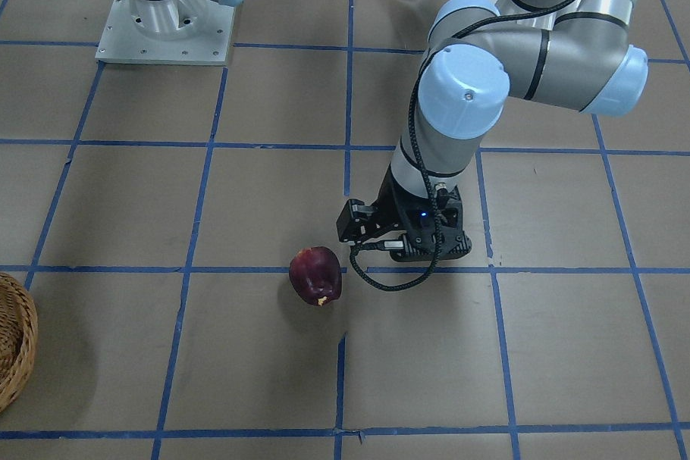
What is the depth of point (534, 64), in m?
0.528
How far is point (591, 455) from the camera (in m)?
0.737
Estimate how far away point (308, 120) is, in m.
0.997
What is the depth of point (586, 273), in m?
0.868
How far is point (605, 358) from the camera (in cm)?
80.0
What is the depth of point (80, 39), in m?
1.079
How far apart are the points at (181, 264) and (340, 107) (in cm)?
40.2
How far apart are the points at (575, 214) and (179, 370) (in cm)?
68.3
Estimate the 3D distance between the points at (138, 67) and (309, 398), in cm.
72.3
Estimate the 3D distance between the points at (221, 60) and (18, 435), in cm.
70.0
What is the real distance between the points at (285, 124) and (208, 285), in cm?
32.9
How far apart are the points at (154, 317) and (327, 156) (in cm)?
38.5
